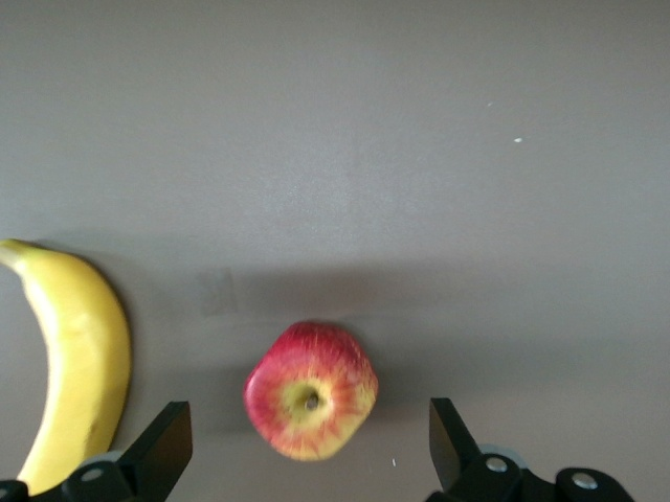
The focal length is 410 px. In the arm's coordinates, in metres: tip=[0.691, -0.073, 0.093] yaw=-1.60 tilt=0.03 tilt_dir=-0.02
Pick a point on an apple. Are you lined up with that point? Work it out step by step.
Apple: pixel (310, 392)
Where the gripper would land: (318, 371)
Gap right in the picture ≈ -0.005 m
Gap up in the picture ≈ -0.013 m
Picture right, in the arm's axes = (cos(yaw), sin(yaw)) = (cos(-1.60), sin(-1.60)) = (-0.029, -1.000)
Picture up, in the arm's axes = (-sin(yaw), cos(yaw)) = (1.000, -0.029)
Move = gap right * picture right + gap up * picture up = -0.005 * (-0.029, -1.000) + (-0.013) * (1.000, -0.029) = (-0.013, 0.005) m
New position = tip + move = (0.691, -0.073) + (-0.013, 0.005) = (0.678, -0.068) m
Distance to move = sqrt((-0.013)^2 + 0.005^2) = 0.014 m
Lined up (within 0.02 m)? 0.014 < 0.02, so yes
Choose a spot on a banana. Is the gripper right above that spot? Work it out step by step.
Banana: pixel (75, 357)
Where the gripper would land: (318, 371)
Gap right in the picture ≈ -0.139 m
Gap up in the picture ≈ 0.003 m
Picture right, in the arm's axes = (cos(yaw), sin(yaw)) = (cos(-1.60), sin(-1.60)) = (-0.029, -1.000)
Picture up, in the arm's axes = (-sin(yaw), cos(yaw)) = (1.000, -0.029)
Move = gap right * picture right + gap up * picture up = -0.139 * (-0.029, -1.000) + 0.003 * (1.000, -0.029) = (0.007, 0.139) m
New position = tip + move = (0.691, -0.073) + (0.007, 0.139) = (0.698, 0.066) m
Distance to move = sqrt(0.007^2 + 0.139^2) = 0.139 m
Lined up (within 0.02 m)? 0.139 >= 0.02, so no
